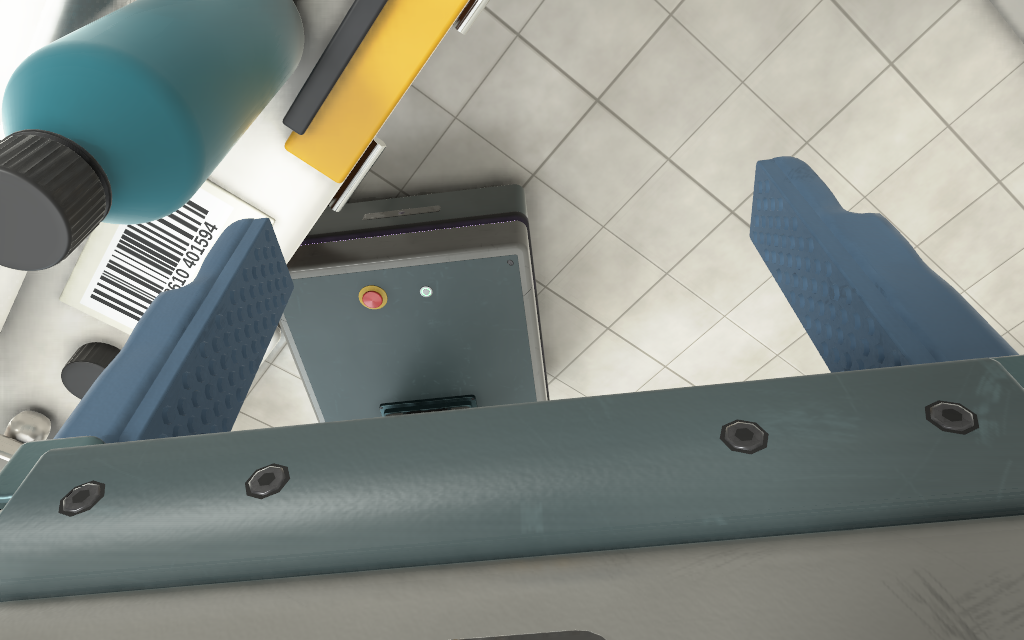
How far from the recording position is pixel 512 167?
1.29 m

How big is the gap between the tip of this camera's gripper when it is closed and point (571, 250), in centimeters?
125.0

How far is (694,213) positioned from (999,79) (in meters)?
0.56

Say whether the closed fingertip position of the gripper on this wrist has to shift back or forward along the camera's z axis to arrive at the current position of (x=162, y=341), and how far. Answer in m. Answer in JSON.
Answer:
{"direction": "back", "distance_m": 0.042}

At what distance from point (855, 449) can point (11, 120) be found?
22.4 centimetres

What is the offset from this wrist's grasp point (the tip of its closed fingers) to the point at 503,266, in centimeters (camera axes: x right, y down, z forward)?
(-1.4, -6.5, 95.4)

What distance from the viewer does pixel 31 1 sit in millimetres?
318

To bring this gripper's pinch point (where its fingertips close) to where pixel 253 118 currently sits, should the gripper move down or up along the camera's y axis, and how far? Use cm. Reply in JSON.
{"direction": "up", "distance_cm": 5.8}

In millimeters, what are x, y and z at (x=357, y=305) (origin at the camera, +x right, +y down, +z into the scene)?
(-260, -24, 1157)

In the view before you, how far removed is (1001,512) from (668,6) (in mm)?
1214

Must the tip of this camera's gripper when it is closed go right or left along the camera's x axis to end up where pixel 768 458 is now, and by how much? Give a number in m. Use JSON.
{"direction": "right", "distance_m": 0.025}

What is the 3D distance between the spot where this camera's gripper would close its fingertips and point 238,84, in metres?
0.14

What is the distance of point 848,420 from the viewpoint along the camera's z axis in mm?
71

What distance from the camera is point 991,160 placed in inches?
51.21

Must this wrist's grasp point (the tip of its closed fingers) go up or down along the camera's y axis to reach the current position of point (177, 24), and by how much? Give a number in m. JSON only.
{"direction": "up", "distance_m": 0.077}

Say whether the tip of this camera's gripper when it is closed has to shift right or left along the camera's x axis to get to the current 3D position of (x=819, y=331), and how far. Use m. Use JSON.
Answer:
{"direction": "right", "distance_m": 0.056}

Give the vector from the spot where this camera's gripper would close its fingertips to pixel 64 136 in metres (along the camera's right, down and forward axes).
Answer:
(-0.121, -0.027, 0.023)

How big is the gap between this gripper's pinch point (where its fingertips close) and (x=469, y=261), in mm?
953

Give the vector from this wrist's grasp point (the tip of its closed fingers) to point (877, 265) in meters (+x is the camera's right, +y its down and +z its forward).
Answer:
(0.060, 0.013, -0.049)

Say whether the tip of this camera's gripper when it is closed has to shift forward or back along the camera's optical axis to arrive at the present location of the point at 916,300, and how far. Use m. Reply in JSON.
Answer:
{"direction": "back", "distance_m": 0.058}
